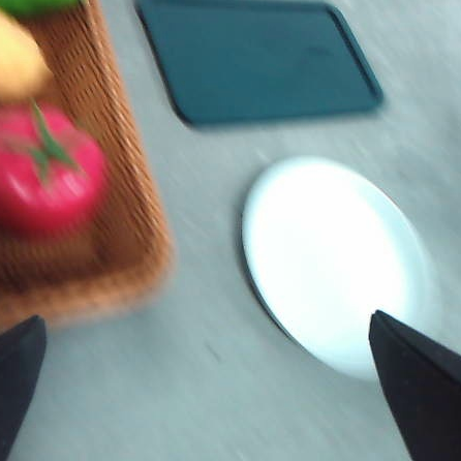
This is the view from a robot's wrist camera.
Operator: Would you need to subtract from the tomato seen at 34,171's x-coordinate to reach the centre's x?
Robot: no
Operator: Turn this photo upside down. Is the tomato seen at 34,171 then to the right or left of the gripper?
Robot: right
